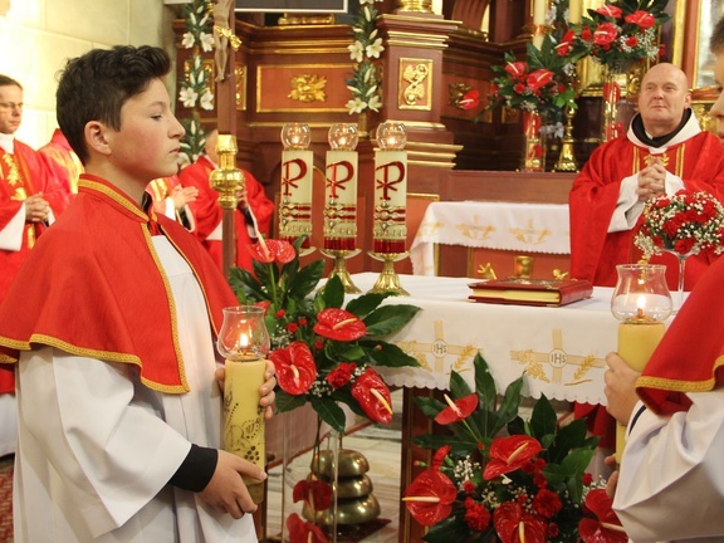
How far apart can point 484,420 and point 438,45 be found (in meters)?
4.39

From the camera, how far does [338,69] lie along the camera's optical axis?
725 centimetres

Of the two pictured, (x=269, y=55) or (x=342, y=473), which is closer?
(x=342, y=473)

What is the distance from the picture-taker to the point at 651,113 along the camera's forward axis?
13.3 ft

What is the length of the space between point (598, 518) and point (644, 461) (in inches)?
44.7

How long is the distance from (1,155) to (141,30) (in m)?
2.59

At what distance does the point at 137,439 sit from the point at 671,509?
0.93m

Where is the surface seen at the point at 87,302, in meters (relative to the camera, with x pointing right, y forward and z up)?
(-0.50, 1.75, -0.06)

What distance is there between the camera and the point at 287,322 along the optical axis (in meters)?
2.81

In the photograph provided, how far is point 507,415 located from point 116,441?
49.2 inches

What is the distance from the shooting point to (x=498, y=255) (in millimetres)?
5708

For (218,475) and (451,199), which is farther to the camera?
(451,199)

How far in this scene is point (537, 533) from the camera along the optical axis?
2444 millimetres

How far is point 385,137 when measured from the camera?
2.98m

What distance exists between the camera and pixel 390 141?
2.97 metres

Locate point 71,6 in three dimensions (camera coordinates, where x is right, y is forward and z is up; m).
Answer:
(-2.05, 6.79, 1.86)

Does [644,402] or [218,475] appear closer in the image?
[644,402]

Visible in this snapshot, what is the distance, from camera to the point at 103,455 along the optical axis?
66.3 inches

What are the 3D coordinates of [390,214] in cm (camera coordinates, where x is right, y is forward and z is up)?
(9, 296, 18)

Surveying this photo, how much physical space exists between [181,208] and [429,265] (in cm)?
162

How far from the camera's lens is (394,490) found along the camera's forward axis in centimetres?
457

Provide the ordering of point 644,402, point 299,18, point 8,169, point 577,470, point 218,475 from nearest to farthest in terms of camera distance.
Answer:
point 644,402
point 218,475
point 577,470
point 8,169
point 299,18

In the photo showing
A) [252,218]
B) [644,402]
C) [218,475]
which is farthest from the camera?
[252,218]
